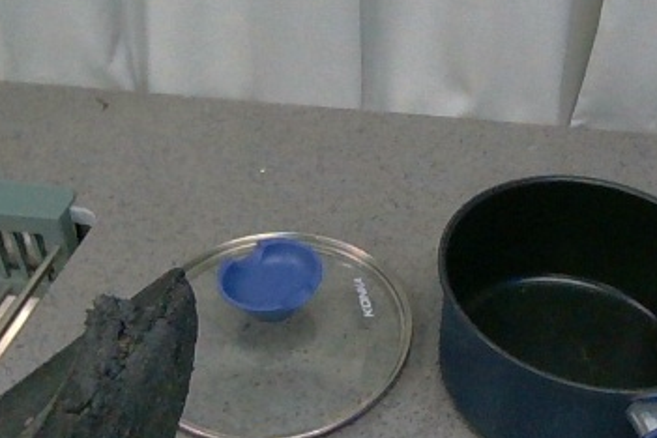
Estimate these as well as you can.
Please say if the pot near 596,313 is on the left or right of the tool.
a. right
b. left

a.

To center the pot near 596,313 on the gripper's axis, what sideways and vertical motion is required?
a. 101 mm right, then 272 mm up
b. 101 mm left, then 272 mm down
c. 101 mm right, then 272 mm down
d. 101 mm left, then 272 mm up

c.

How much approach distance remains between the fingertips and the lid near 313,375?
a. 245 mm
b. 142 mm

a.

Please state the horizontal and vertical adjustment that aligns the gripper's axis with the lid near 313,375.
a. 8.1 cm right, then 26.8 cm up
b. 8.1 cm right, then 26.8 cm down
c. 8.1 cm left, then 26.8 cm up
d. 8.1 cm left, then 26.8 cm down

d.

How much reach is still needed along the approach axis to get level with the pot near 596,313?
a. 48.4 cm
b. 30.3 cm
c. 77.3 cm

b.

